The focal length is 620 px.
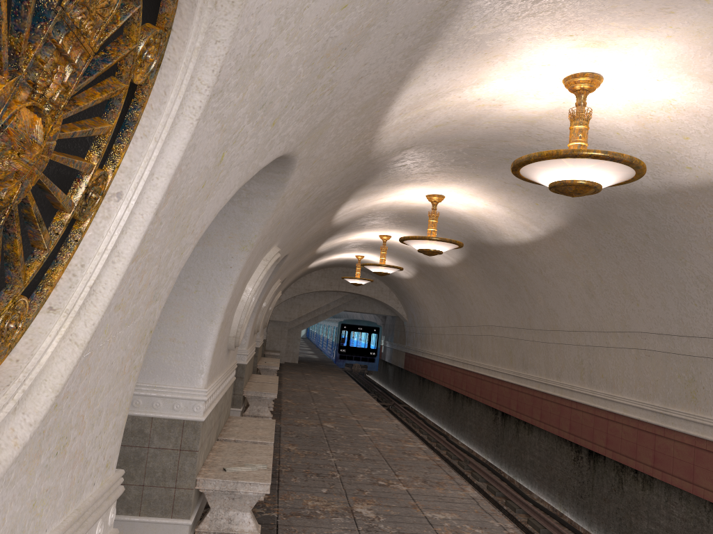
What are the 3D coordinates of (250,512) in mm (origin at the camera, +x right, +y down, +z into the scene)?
(-887, 2055, 5156)

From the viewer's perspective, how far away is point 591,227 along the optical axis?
8.13m

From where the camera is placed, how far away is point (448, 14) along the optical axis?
127 inches

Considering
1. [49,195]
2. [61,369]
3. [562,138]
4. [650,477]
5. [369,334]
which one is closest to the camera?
[49,195]

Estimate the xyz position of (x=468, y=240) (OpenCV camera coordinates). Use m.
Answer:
(2.20, -0.53, 12.14)

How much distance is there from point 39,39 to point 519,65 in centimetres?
434

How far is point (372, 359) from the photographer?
30.0 m

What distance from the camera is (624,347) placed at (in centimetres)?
889

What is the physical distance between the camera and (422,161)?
292 inches

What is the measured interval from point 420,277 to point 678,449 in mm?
11115

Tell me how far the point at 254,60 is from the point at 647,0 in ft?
9.71

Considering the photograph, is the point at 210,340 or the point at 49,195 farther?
the point at 210,340

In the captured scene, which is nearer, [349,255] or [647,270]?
[647,270]

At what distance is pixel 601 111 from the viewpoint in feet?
18.1

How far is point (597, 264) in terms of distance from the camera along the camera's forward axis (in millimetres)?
8750

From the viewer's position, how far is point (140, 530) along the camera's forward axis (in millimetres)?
4894

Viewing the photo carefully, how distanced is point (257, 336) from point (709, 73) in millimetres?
13925

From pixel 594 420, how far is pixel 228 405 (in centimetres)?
573

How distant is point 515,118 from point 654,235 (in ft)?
8.21

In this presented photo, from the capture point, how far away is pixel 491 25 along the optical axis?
371 centimetres

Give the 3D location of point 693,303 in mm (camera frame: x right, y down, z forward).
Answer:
(3914, 425, 7179)

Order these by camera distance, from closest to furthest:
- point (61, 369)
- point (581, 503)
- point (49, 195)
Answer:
point (49, 195)
point (61, 369)
point (581, 503)

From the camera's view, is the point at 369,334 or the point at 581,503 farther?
the point at 369,334
